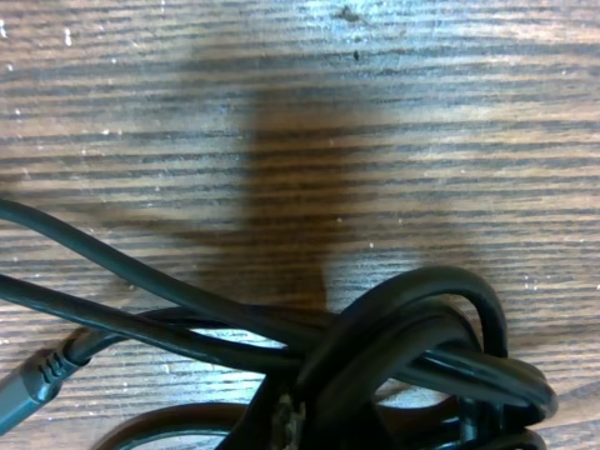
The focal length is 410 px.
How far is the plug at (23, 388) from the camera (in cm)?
10.0
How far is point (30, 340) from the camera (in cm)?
10.4
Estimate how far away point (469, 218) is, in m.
0.099
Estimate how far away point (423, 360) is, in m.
0.089
